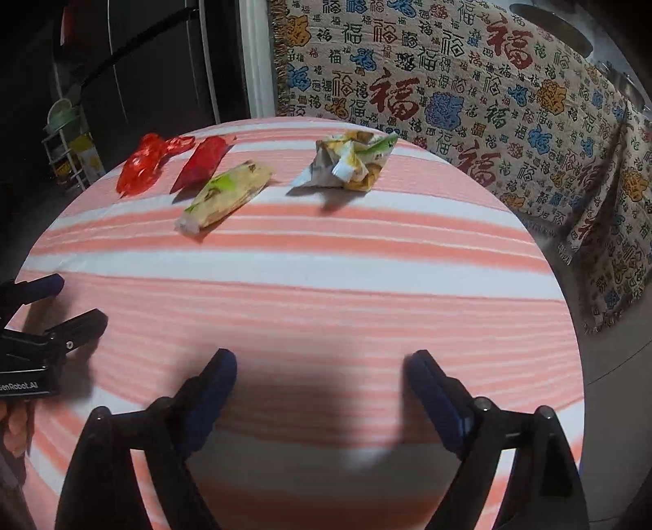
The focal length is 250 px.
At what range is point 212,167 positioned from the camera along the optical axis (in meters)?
0.21

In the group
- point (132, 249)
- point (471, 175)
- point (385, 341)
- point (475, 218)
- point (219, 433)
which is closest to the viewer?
point (219, 433)

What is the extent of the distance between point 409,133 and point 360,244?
510mm

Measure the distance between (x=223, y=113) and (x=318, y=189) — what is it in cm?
55.5

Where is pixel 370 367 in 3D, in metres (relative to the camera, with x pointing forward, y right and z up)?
(0.106, 0.022, -0.038)

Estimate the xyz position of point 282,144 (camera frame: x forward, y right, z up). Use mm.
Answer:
(255, -44, 158)

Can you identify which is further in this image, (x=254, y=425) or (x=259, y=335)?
(x=259, y=335)

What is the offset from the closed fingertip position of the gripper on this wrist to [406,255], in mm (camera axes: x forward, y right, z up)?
(20, 51, 52)

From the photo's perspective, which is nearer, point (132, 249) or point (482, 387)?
point (482, 387)

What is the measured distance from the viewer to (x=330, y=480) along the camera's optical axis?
7.6cm

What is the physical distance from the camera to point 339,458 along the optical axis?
0.268 ft

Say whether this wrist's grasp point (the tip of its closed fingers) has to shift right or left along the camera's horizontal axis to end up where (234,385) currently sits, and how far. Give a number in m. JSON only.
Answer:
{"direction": "left", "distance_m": 0.040}

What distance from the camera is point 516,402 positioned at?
0.292 feet

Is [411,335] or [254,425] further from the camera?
[411,335]

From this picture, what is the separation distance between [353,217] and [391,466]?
0.494 ft

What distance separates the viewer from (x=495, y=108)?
35.7 centimetres

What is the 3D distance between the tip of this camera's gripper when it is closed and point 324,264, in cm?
4.8

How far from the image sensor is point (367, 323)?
0.395ft

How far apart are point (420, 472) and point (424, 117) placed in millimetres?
620

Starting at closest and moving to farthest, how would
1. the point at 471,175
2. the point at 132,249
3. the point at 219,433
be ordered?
the point at 219,433
the point at 132,249
the point at 471,175

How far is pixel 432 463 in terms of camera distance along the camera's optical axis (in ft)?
0.26

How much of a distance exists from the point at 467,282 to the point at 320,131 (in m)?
0.26

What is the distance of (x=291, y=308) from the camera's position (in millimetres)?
125

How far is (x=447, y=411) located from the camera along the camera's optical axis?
0.07 m

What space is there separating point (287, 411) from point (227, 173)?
0.551 feet

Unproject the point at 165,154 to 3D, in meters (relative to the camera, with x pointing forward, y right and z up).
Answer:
(0.246, -0.200, 0.163)

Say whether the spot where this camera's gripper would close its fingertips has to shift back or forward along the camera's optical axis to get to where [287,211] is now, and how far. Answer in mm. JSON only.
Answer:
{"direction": "forward", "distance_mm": 44}
